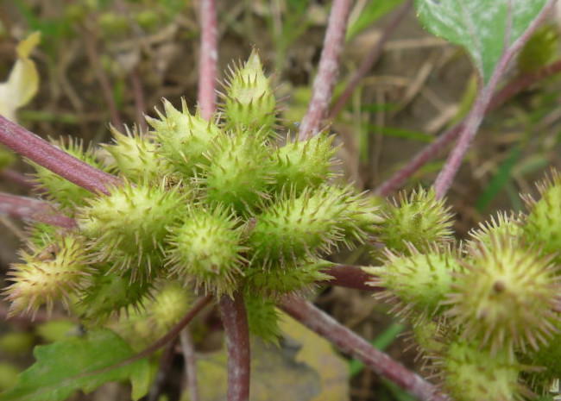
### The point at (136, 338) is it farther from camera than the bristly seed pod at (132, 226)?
yes

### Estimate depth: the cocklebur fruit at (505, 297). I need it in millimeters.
108

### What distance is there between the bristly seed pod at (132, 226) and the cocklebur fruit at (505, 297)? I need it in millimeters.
53

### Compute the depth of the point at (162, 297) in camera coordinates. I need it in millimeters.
163

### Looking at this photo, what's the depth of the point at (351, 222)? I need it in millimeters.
127

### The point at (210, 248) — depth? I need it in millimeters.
118

